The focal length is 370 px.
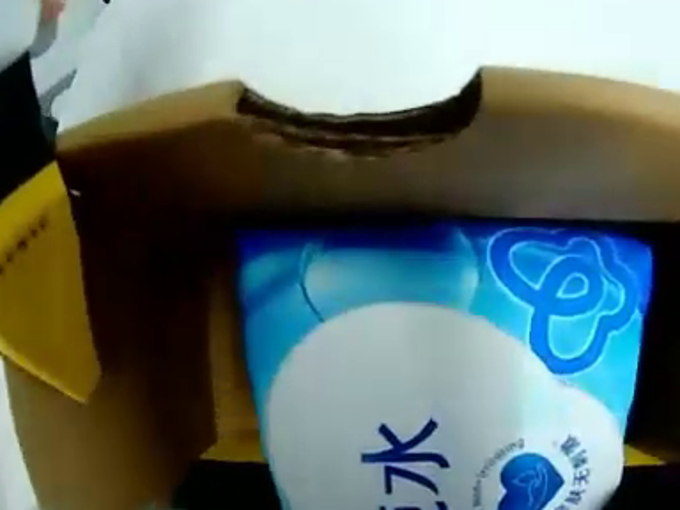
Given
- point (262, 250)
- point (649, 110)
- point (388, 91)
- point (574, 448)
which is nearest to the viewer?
point (649, 110)

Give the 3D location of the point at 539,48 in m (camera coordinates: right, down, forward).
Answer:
(0.076, -0.087, 0.120)

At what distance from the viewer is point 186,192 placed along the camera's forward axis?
0.072 meters

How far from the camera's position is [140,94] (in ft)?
0.548

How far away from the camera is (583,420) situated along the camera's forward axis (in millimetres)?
54

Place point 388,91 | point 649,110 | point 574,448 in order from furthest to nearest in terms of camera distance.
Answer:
point 388,91
point 574,448
point 649,110

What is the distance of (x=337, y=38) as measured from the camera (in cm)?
14.1

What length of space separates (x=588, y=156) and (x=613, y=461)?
0.198 feet

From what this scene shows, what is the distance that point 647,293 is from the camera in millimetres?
61

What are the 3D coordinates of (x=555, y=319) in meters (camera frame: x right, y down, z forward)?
(0.042, 0.013, 0.063)

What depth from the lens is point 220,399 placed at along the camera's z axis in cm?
13.4

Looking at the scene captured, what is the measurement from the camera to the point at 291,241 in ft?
0.263

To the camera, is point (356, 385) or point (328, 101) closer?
point (356, 385)

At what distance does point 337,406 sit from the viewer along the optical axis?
0.064m

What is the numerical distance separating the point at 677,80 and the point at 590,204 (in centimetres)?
13.2

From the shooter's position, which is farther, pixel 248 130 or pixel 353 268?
pixel 353 268

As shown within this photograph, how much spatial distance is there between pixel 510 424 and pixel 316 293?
45 mm

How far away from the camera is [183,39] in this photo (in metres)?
0.165

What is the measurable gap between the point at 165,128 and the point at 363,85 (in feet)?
0.348

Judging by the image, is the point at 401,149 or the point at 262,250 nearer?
the point at 401,149

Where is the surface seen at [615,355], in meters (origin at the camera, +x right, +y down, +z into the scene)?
(0.056, 0.021, 0.060)

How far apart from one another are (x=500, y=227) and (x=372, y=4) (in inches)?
5.07

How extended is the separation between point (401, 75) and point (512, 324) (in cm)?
10.9
